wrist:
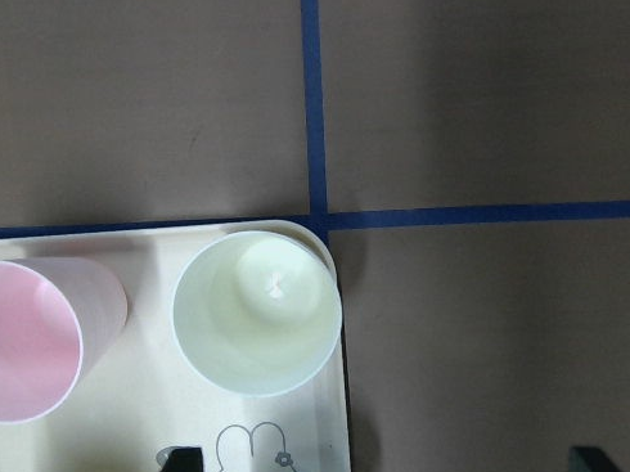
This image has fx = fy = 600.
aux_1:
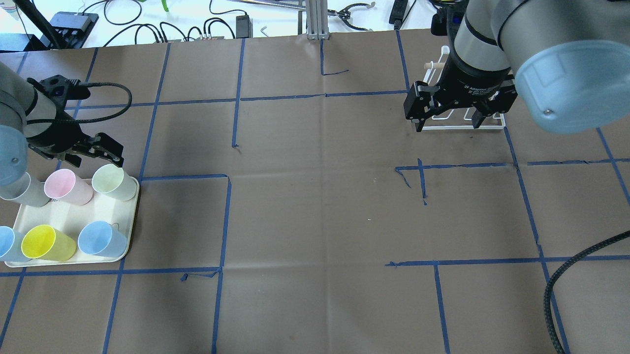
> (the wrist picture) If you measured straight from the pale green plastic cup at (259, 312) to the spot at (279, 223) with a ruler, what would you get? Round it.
6 centimeters
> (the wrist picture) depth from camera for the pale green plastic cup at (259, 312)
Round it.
35 centimeters
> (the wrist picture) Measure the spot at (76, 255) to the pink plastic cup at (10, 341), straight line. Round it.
6 centimeters
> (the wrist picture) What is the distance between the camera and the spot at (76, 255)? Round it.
36 centimeters
